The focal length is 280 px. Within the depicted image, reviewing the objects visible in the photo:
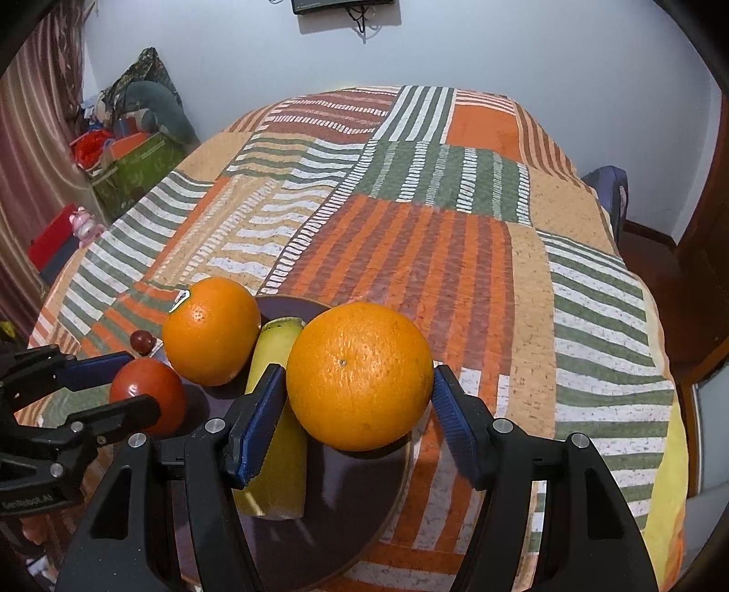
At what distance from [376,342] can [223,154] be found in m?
0.431

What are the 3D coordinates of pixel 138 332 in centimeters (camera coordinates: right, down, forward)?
(-18.4, 2.6, 18.5)

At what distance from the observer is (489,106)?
37.9cm

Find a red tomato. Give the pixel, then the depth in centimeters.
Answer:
(168, 387), 12.9 centimeters

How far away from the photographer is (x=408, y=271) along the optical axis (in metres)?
0.205

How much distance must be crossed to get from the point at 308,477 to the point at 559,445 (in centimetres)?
11.5

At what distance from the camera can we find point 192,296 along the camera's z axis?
13.5 cm

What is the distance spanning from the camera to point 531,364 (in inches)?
5.79

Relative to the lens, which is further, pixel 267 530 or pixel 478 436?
pixel 267 530

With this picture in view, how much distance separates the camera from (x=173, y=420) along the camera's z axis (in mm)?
126

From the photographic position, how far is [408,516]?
0.110 meters

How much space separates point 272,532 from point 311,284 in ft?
0.555

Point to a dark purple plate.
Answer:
[356, 506]

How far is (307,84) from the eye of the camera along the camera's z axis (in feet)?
3.093

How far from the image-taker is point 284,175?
0.333 metres

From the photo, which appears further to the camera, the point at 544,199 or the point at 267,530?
the point at 544,199

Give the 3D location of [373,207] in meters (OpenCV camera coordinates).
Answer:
(0.018, -0.097, 0.279)

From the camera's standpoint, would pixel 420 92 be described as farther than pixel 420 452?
Yes
